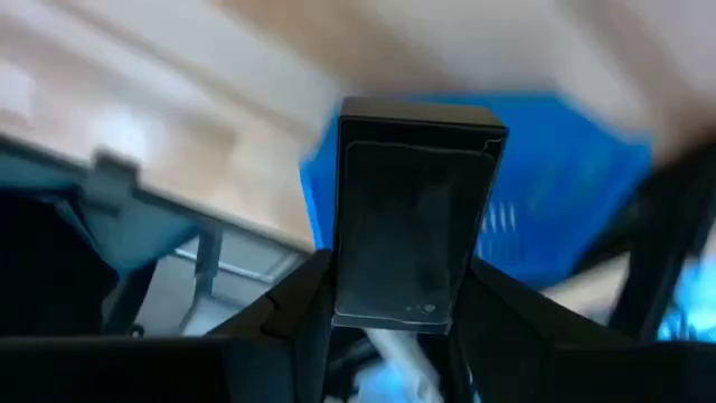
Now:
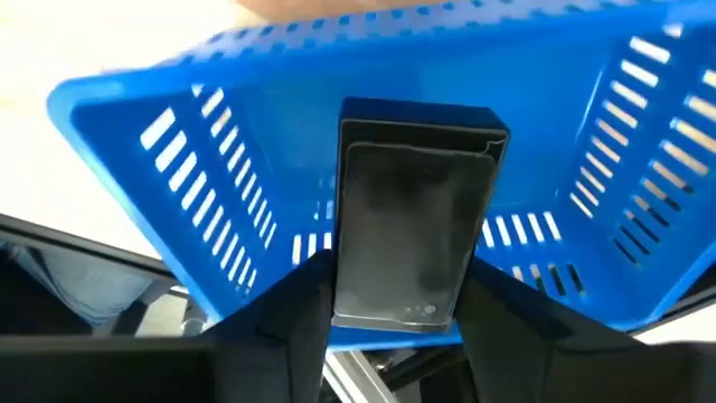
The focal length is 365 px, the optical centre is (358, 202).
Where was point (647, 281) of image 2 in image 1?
[561, 252]
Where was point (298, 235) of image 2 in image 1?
hidden
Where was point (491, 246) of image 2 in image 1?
hidden
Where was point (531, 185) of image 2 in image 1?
[505, 192]
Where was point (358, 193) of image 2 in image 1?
moved
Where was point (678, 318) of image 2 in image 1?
[590, 278]
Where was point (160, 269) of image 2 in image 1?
[253, 233]
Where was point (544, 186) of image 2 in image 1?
[512, 193]
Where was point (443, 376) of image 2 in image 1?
hidden
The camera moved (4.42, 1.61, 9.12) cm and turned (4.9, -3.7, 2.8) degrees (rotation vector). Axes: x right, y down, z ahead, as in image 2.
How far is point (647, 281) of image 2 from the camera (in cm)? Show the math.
In image 1: (561, 252)
Lens distortion: small
Corrected for the turn = (561, 252) rotated by (-4.9, 3.7, -2.8) degrees = (600, 276)
Parallax in x = 600 − 647 = -47 px
Pixels from centre = 600 − 358 = 242 px
Depth = (focal length × move right − pixels from centre × move ahead) ÷ parallax = (365 × 4.42 − 242 × 9.12) ÷ (-47) = (1613.3 − 2207.04) ÷ (-47) = -593.74 ÷ (-47) = 12.6 cm
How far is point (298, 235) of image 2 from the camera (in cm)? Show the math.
In image 1: hidden, so can't triangulate
Depth ≈ 16.3 cm
